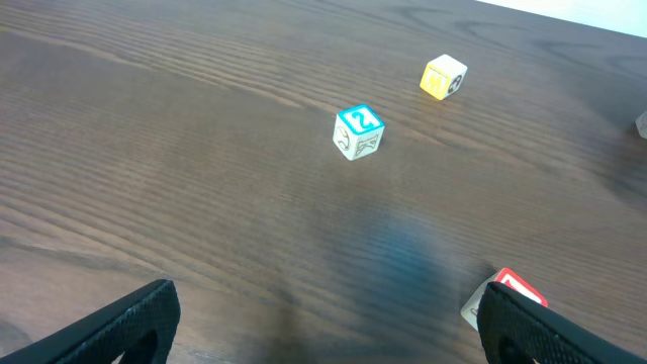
Quick sanity check: point x=396, y=196 more than 4.1 inches out from the camera?
Yes
What distance is point x=481, y=161 from the camera at? Roughly is fine.
12 inches
Does point x=399, y=278 fall at a range of less than 10 inches from the camera?
Yes
What distance separates point x=335, y=151 from point x=280, y=270? Roughly is fine.
5 inches
